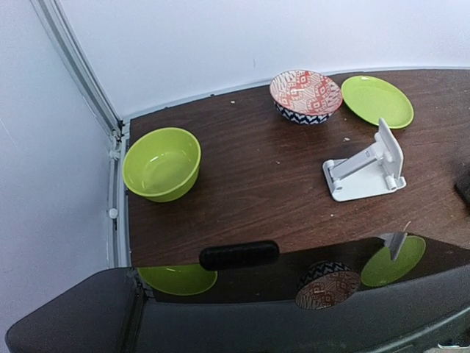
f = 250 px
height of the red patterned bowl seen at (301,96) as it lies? About 2.2 inches.
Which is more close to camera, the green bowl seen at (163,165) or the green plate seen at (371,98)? The green bowl.
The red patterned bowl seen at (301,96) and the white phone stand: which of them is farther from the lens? The red patterned bowl.
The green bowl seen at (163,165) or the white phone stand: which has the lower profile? The green bowl.
